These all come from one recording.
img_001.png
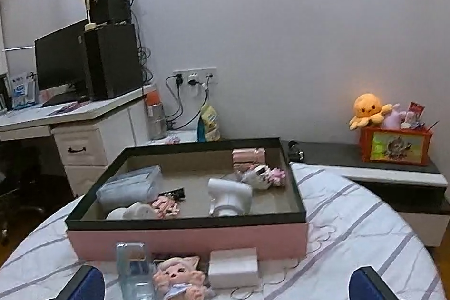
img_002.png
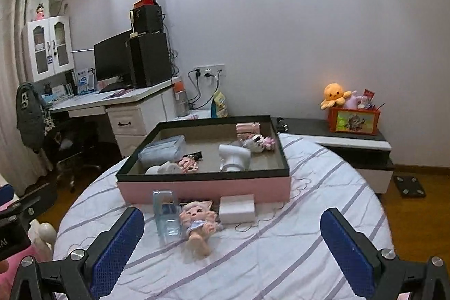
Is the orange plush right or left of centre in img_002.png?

right

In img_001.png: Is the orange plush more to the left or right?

right

